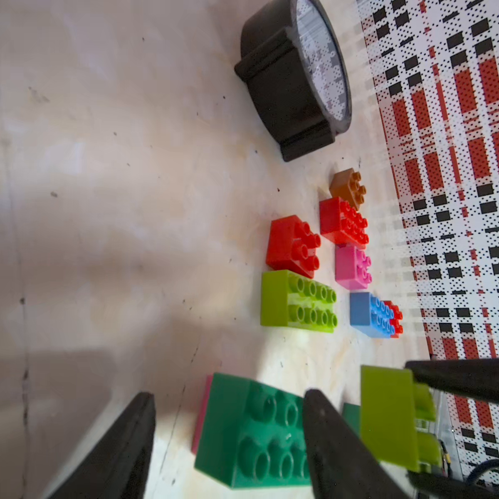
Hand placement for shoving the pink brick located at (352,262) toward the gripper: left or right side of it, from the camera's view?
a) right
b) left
a
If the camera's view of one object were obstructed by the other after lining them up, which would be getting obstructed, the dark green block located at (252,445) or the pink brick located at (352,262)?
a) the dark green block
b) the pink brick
b
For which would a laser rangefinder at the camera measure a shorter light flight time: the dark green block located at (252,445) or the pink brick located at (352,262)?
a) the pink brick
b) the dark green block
b
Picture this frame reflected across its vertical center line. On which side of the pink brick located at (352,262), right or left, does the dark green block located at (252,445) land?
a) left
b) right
b
